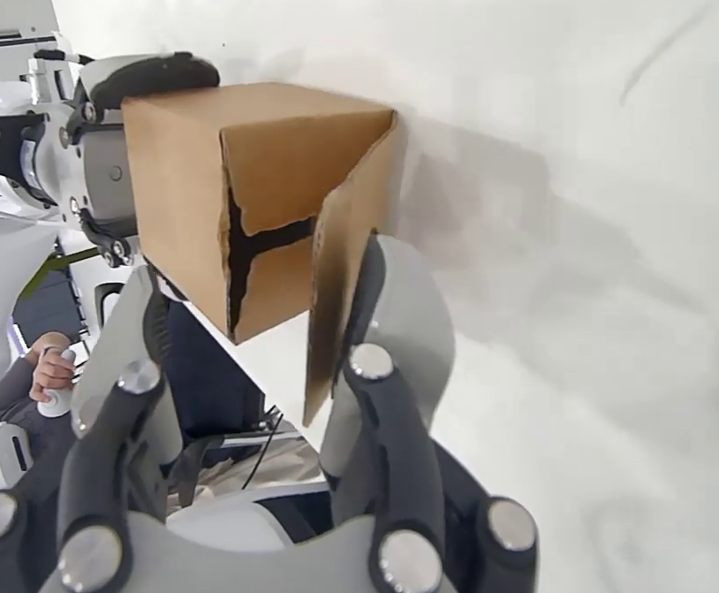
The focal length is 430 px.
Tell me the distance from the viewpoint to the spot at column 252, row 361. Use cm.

~38.7 cm

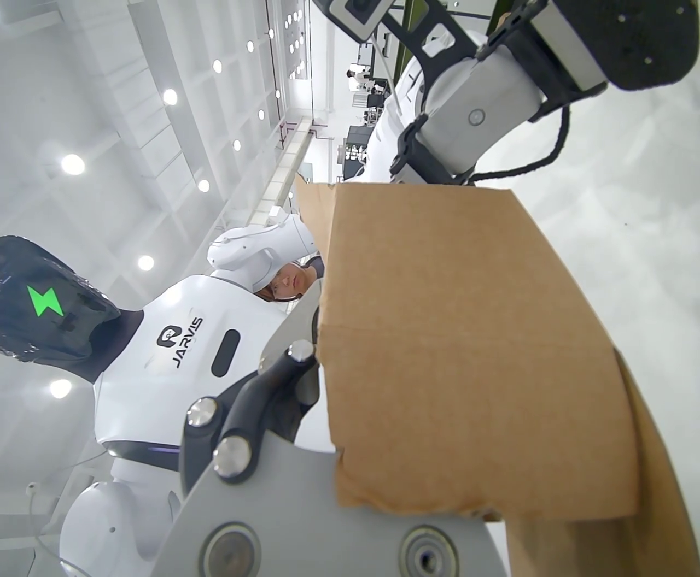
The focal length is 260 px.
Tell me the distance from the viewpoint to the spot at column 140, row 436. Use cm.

~30.3 cm

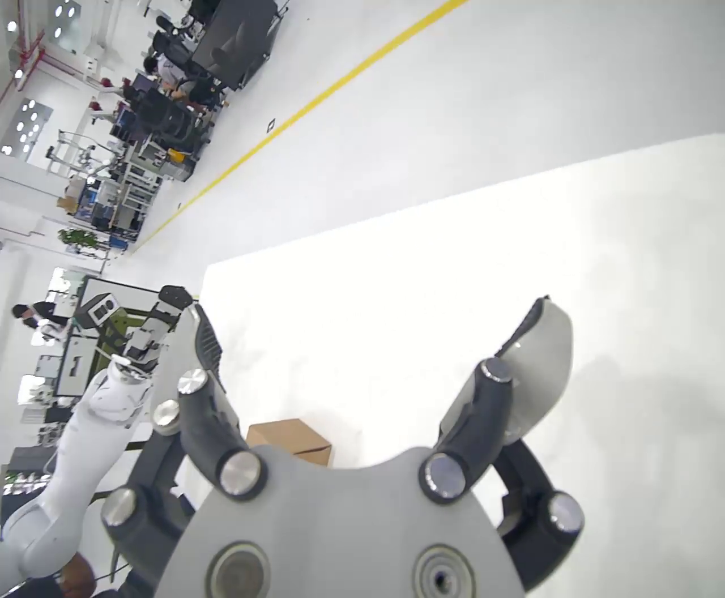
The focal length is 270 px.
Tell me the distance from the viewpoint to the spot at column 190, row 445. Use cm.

~6.2 cm

